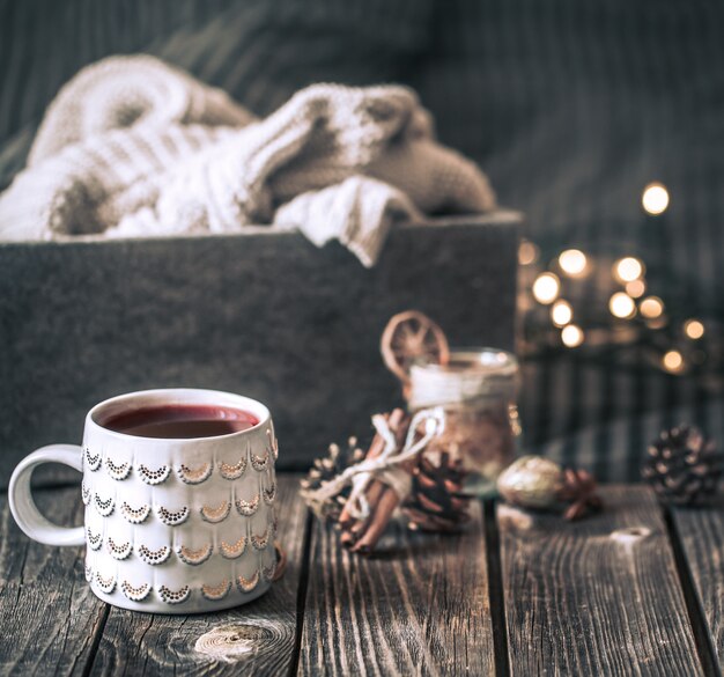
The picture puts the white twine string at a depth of 30.4 in.
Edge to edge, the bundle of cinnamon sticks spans 1.0 in.
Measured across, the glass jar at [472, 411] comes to 2.4 in.
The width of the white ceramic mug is 5.0 in.
